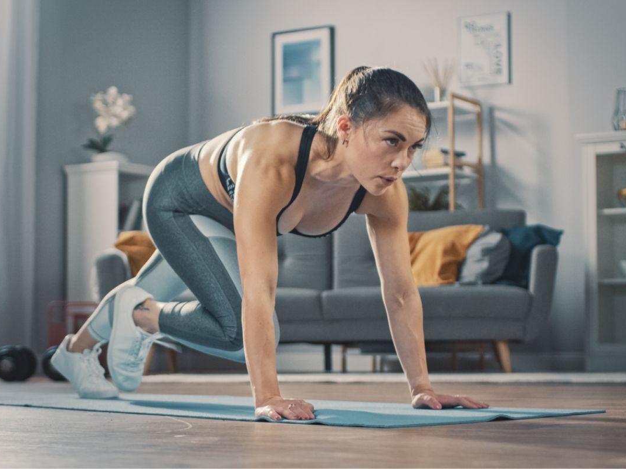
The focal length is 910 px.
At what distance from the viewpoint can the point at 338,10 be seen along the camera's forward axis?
6130 mm

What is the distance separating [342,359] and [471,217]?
1.03 m

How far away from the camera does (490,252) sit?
4.39 metres

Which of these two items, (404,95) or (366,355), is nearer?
(404,95)

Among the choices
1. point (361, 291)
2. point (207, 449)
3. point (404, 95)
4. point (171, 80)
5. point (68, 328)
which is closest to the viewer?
point (207, 449)

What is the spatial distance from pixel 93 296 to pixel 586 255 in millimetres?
2590

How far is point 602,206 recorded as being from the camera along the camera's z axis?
4677mm

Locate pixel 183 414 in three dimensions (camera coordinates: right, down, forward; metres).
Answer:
(-0.27, 0.38, 1.91)

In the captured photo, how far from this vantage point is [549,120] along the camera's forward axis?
543 cm

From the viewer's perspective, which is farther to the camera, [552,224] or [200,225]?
[552,224]

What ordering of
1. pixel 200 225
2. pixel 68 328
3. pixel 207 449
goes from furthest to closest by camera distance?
pixel 68 328 → pixel 200 225 → pixel 207 449

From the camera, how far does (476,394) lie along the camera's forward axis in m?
2.72

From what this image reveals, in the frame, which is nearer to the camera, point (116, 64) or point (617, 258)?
point (617, 258)

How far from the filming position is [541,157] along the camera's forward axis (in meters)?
5.43

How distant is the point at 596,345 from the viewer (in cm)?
459

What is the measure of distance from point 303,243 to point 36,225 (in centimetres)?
161

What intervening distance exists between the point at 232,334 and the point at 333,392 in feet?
3.17

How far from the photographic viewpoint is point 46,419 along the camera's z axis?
6.18ft

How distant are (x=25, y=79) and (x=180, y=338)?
344 centimetres

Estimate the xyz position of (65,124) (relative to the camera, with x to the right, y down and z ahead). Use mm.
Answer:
(-1508, -670, 5542)

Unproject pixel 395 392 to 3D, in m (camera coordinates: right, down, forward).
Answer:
(0.26, 0.50, 2.86)

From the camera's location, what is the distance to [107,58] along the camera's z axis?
592 cm

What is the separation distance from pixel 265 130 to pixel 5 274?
3.50 meters
